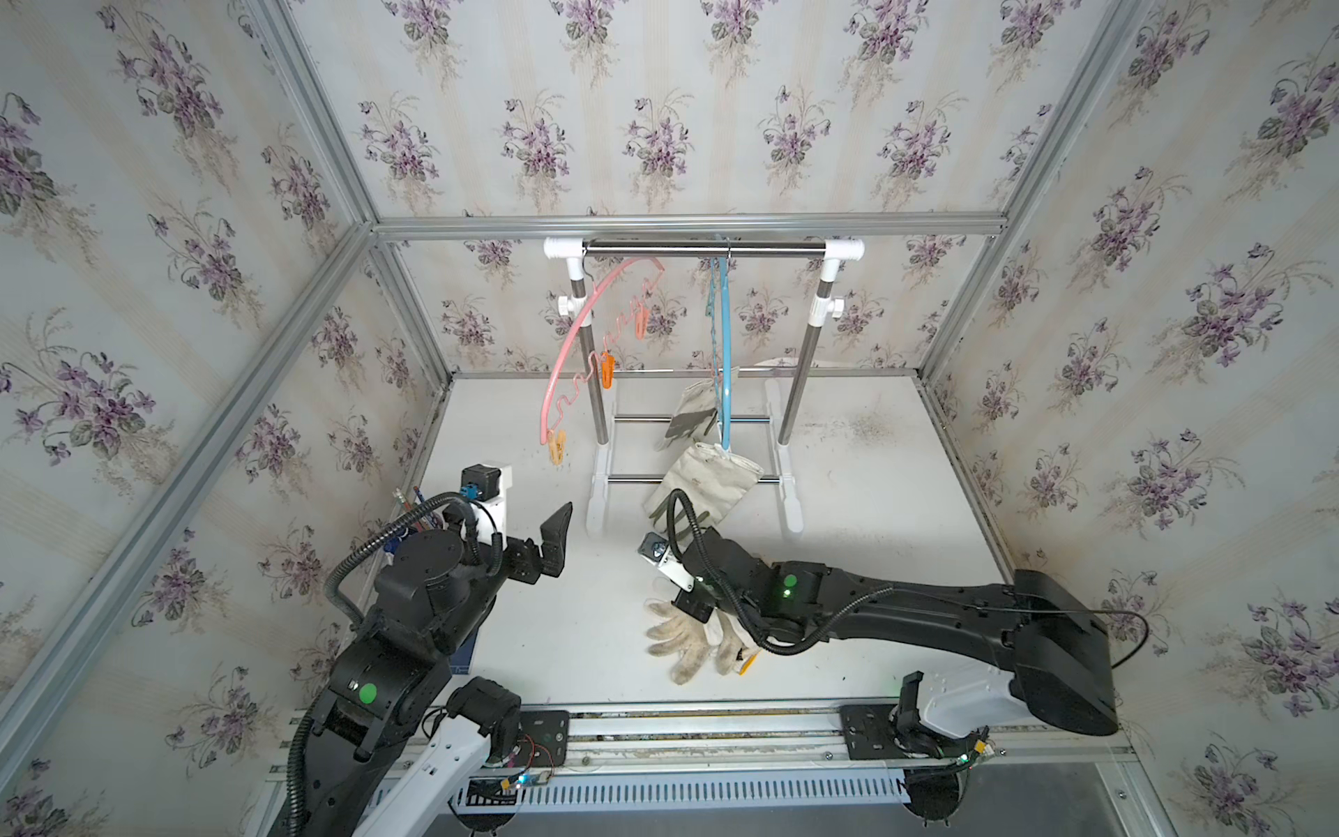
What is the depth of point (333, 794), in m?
0.404
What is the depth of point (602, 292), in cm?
76.8
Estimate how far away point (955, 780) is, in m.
0.716
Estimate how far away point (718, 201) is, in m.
0.973
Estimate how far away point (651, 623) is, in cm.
85.3
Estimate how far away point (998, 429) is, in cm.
105.4
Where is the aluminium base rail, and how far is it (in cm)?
(752, 734), 76.5 cm
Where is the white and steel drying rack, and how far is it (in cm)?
(573, 252), 70.2 cm
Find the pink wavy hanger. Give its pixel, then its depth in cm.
(546, 395), 72.5 cm
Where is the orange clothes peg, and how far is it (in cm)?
(608, 370), 87.2 cm
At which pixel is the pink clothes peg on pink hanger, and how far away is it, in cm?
(641, 317), 92.6 cm
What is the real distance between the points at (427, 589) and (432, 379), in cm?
91.1
